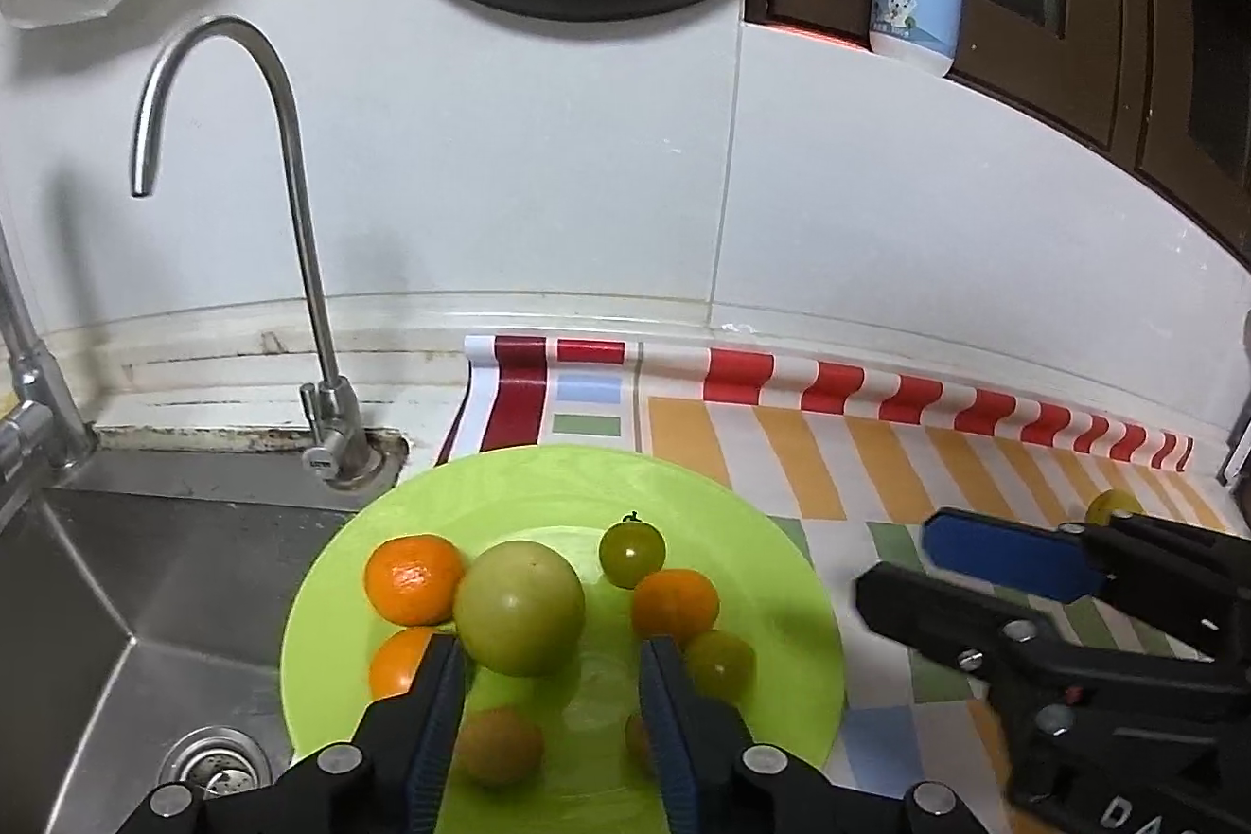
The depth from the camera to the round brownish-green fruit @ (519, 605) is 19 cm.
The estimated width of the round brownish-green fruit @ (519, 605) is 5 cm.
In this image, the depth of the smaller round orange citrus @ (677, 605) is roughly 21 cm.
